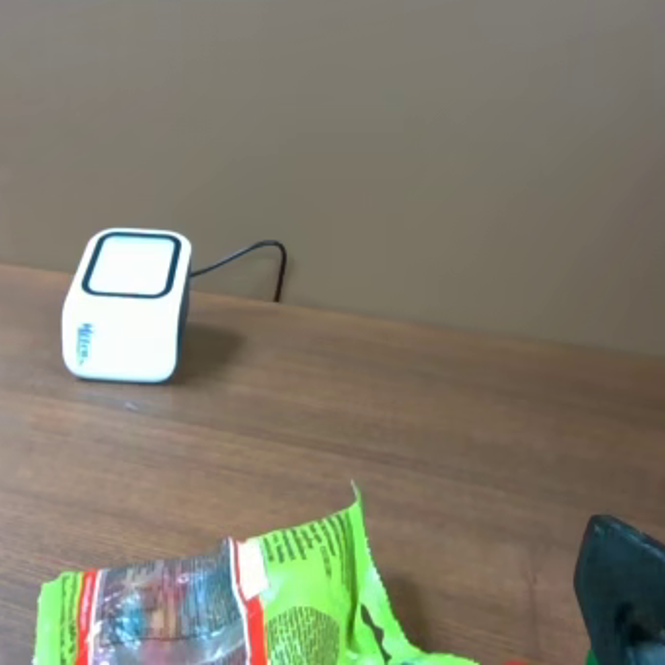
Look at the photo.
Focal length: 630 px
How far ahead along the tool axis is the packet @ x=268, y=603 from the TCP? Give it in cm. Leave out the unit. 11.8
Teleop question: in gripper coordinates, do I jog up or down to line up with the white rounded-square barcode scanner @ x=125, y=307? down
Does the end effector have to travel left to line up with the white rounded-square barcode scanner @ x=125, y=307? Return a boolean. true
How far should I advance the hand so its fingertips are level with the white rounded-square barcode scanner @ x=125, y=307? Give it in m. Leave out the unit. 0.367
